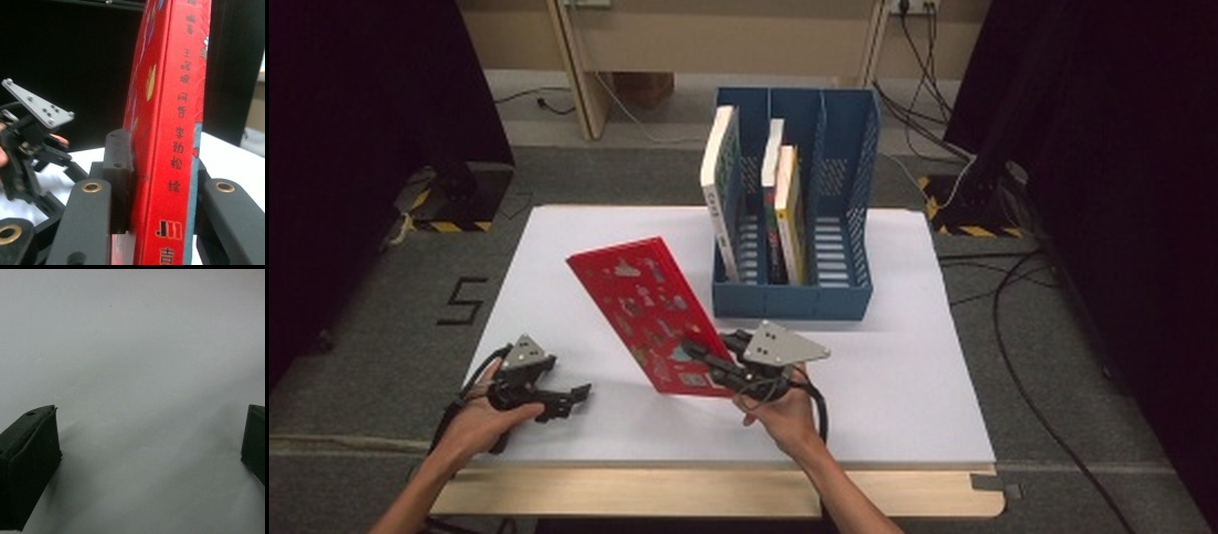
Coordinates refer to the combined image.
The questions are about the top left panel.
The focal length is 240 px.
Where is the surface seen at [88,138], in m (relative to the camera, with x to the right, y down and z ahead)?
(-0.229, 0.032, 1.246)

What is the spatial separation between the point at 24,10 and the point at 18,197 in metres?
0.996

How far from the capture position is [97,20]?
113.9 centimetres

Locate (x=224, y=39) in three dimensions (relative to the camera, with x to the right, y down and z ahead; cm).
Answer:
(50.4, -51.2, 133.5)

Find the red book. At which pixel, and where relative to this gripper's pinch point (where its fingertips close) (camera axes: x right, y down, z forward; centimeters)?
(165, 126), offset (0.5, -0.8, -5.0)

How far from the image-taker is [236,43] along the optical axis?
1.317m

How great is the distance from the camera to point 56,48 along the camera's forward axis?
1.078 m

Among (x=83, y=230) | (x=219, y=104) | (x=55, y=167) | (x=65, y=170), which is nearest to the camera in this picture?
(x=83, y=230)

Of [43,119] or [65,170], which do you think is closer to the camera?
[43,119]

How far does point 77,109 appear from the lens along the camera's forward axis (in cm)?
118.4

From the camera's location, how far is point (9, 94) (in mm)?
1027

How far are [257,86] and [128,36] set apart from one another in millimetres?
990

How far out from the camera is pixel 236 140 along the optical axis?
1442 millimetres

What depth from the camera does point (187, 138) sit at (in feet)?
0.207

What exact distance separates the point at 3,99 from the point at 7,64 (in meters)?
0.147

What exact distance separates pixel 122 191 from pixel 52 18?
45.50 inches

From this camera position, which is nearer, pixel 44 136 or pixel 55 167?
pixel 44 136

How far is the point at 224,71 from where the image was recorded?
1.375m
